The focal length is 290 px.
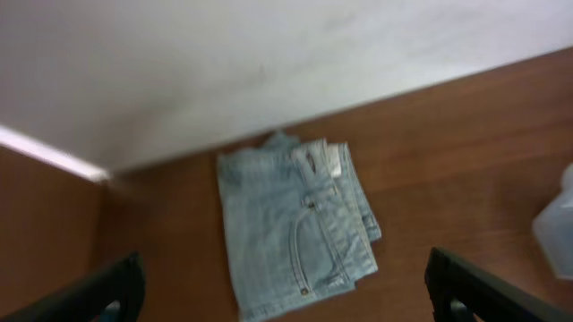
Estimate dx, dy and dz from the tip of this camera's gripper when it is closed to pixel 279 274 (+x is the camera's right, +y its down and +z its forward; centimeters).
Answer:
(-0.9, 11.0, 27.7)

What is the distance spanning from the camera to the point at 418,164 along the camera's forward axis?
0.416 m

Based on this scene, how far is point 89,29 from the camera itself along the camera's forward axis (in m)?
0.323

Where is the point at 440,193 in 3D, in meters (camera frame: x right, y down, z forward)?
(0.207, 0.043, 0.390)

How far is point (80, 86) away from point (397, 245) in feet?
1.578

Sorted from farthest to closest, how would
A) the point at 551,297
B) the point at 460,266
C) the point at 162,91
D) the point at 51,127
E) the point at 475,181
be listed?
the point at 51,127
the point at 162,91
the point at 475,181
the point at 551,297
the point at 460,266

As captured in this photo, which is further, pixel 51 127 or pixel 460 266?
pixel 51 127

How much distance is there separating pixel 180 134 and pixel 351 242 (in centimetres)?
34.3

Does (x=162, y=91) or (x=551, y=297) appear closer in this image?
(x=551, y=297)

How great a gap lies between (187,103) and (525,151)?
47.6 centimetres

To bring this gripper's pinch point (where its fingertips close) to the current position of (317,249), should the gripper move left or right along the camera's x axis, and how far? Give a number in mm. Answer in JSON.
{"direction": "right", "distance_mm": 40}

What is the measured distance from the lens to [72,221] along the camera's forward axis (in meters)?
0.528

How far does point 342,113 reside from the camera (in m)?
0.490

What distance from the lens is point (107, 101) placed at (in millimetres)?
426

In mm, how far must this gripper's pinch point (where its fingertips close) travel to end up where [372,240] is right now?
316

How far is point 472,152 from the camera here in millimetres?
399

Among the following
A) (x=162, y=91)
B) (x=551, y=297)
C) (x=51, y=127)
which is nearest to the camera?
(x=551, y=297)

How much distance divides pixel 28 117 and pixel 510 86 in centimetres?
72.2

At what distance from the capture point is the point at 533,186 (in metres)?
0.358

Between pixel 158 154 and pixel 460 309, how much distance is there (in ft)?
1.874

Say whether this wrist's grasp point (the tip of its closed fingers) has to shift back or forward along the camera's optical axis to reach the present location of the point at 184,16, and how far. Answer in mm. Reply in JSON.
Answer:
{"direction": "forward", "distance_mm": 225}

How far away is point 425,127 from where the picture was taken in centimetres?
43.4

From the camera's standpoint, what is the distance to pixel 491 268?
0.339 m

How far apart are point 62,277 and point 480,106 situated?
0.720 metres

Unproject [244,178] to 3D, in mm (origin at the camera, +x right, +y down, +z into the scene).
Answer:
(-66, 26, 450)

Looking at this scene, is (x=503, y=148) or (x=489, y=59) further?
(x=489, y=59)

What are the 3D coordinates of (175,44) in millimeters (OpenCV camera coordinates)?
(-135, -142, 350)
